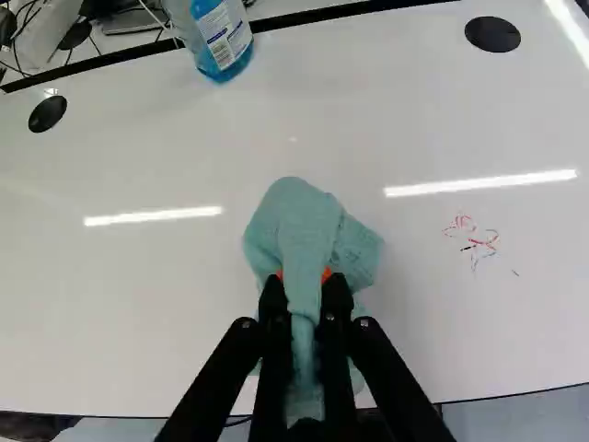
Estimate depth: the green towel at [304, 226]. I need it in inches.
5.9 inches

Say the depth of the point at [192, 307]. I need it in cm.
28.0 centimeters

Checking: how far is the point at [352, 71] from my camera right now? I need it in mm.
361 millimeters

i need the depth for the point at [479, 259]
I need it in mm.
260 millimeters

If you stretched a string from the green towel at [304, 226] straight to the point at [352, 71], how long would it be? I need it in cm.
34.3 centimeters

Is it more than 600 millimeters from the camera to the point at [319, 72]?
no

